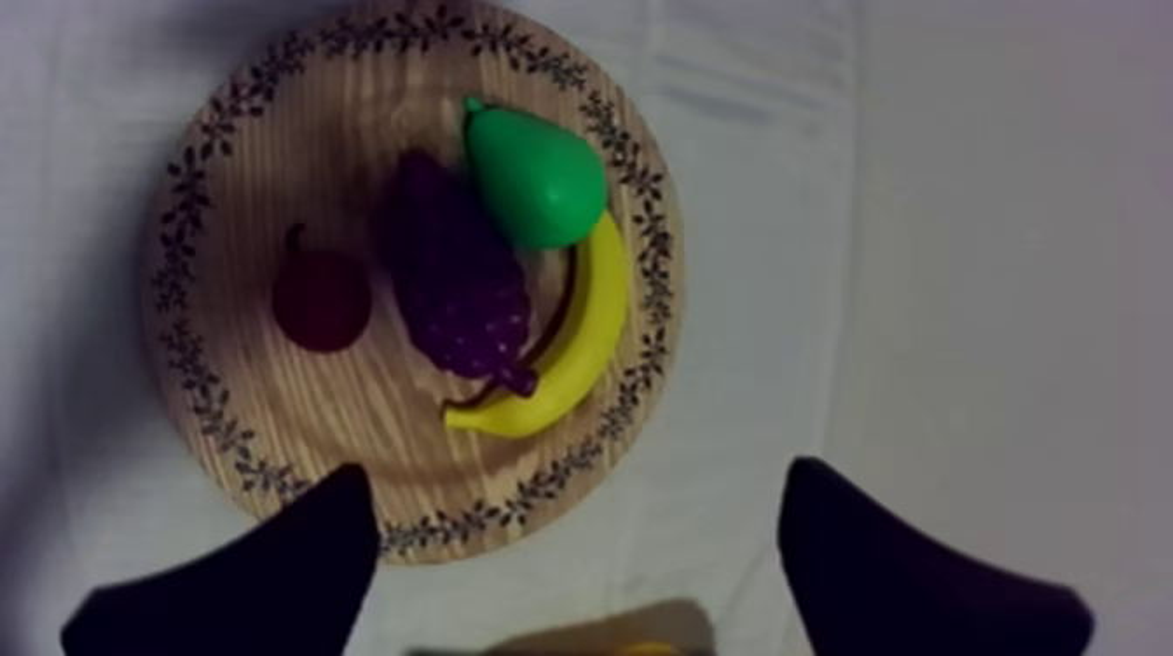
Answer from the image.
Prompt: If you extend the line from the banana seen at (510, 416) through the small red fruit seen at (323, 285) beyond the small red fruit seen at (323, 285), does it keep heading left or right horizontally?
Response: left

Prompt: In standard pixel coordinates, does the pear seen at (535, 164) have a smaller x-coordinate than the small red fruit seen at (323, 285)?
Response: no

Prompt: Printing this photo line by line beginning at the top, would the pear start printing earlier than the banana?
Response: yes

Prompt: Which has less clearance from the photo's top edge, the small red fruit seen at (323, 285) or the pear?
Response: the pear

